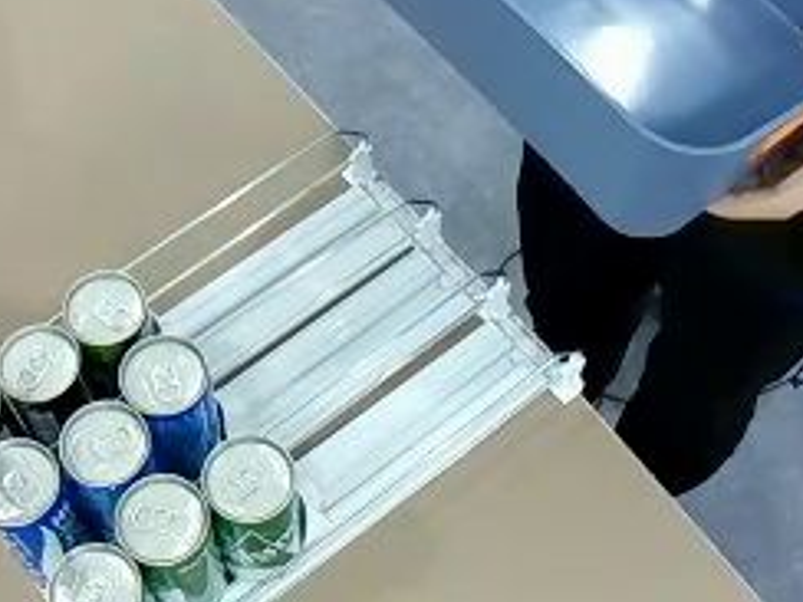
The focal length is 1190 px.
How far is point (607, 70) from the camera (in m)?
0.62
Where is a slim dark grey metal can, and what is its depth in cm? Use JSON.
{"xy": [110, 317], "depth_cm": 70.4}
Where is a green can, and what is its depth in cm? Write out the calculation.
Pixel: (255, 498)
Endpoints: (213, 514), (299, 493)
Apparent size = sqrt((299 - 213)**2 + (514 - 493)**2) = 89 px
Actual size ~ 4.8 cm
Depth = focal length * actual size / apparent size = 1190 * 4.8 / 89 = 64.2 cm
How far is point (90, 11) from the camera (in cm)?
96.7
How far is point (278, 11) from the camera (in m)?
2.10
